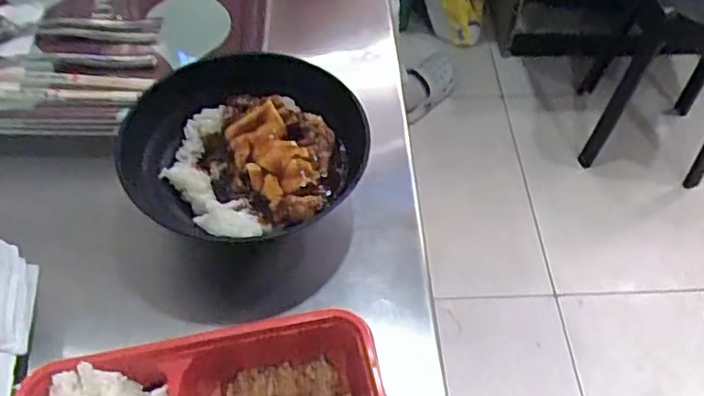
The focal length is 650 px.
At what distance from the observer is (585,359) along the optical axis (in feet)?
4.219

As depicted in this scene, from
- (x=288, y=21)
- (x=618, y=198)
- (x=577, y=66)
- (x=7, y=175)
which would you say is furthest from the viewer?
(x=577, y=66)

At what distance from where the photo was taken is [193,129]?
0.520m

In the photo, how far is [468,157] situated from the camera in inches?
67.76

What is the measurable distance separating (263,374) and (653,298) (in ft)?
3.814

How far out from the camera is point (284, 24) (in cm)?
121.4

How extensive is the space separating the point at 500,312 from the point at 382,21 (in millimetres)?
660

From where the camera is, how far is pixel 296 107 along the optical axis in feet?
1.714

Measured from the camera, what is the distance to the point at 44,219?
624mm

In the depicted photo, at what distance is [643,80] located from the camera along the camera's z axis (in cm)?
156.8

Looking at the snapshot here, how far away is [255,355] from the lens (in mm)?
430

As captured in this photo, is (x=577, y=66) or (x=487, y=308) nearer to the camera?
(x=487, y=308)

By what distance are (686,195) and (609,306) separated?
1.238 feet

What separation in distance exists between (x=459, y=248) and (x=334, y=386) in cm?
112.6

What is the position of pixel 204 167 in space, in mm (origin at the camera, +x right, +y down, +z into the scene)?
(-114, -24, 502)

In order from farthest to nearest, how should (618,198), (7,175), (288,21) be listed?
(618,198) > (288,21) > (7,175)

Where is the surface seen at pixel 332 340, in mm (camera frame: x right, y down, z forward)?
(-13, 95, 431)

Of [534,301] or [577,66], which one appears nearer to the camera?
[534,301]

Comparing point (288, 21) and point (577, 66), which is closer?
point (288, 21)

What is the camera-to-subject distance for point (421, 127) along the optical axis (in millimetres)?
1704

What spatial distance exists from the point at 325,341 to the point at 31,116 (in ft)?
1.066

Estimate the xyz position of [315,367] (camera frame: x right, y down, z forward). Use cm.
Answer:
(-2.5, 11.7, 44.8)

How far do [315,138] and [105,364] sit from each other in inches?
8.55
